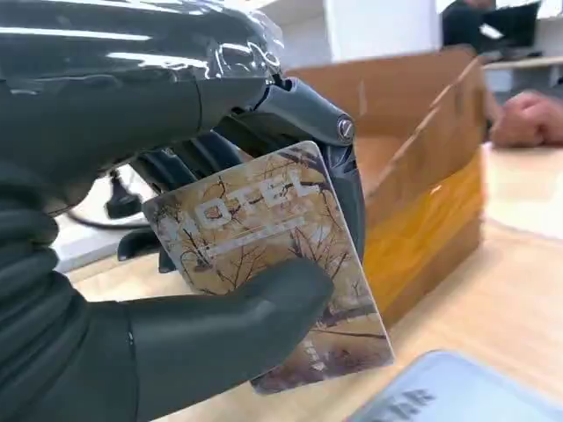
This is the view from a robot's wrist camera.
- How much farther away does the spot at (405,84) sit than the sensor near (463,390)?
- 14.4 cm.
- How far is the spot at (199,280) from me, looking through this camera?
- 13.6 cm.
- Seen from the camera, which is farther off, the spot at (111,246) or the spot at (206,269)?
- The spot at (111,246).
